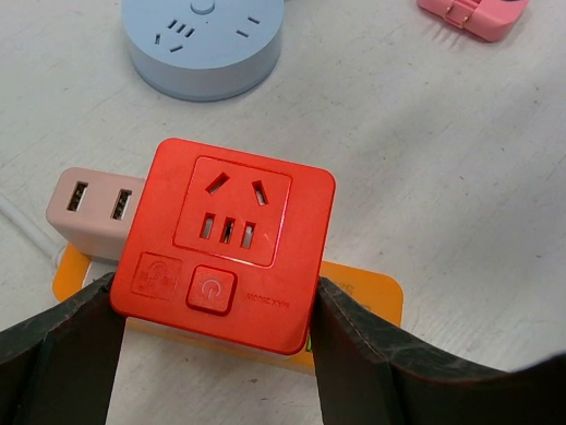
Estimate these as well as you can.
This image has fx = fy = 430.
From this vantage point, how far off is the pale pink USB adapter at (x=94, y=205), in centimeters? 16.1cm.
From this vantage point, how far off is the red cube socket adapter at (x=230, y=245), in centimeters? 12.8cm.
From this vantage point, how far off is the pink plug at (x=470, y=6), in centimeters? 27.8cm.
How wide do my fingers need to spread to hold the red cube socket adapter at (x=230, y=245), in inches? 2.3in.
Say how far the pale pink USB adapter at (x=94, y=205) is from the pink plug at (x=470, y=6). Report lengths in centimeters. 27.7cm.
